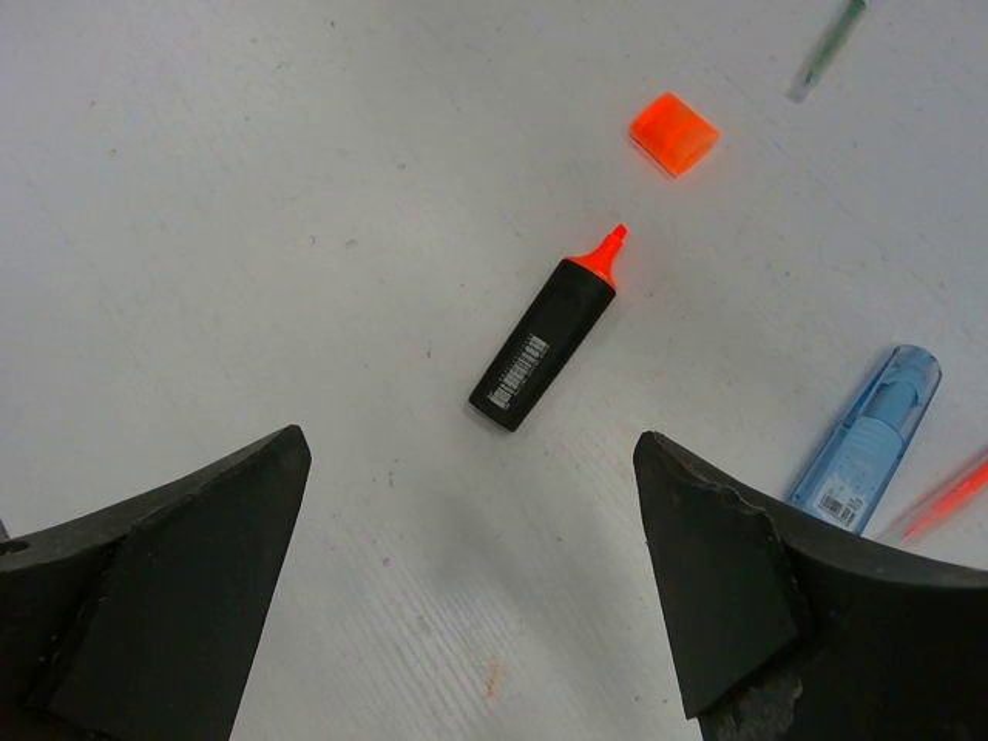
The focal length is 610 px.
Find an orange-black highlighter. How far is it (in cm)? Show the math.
Position in the image: (578, 292)
Endpoints: (488, 417), (625, 226)
Apparent size = sqrt((625 - 488)**2 + (417 - 226)**2) = 235 px
Real size ~ 10.0 cm
Depth = focal length * real size / apparent size = 610 * 10.0 / 235 = 26.0 cm
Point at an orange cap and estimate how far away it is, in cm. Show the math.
Position in the image: (670, 131)
Endpoints: (647, 108), (701, 158)
Apparent size = sqrt((701 - 647)**2 + (158 - 108)**2) = 74 px
Real size ~ 3.3 cm
Depth = focal length * real size / apparent size = 610 * 3.3 / 74 = 27.2 cm
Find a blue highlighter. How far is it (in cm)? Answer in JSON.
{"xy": [842, 487], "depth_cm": 22.4}
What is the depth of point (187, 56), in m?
0.318
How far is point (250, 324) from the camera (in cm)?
27.9
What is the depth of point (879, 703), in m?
0.061
